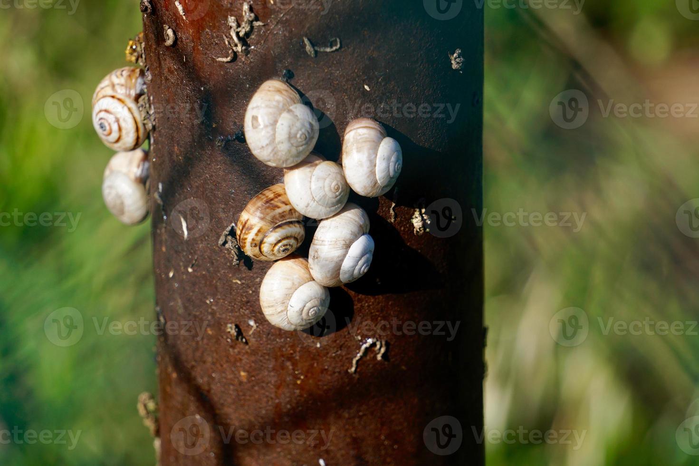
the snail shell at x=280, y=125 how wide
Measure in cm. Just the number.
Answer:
1.3
